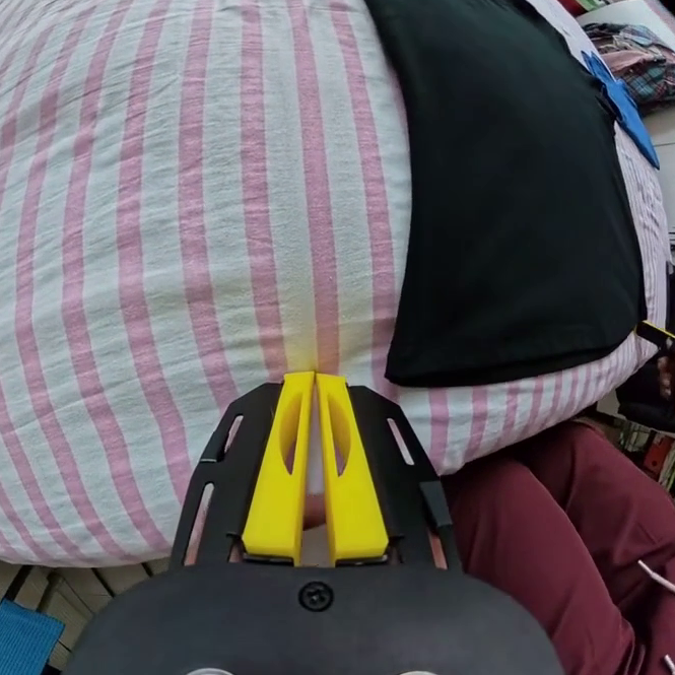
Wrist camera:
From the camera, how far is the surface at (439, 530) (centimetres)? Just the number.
6.1
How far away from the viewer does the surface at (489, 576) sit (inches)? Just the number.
8.5
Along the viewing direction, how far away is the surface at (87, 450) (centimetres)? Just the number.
11.2
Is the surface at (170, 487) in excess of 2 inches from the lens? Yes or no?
Yes.
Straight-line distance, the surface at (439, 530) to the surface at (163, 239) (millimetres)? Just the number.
170
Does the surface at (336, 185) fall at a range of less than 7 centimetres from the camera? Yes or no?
No.
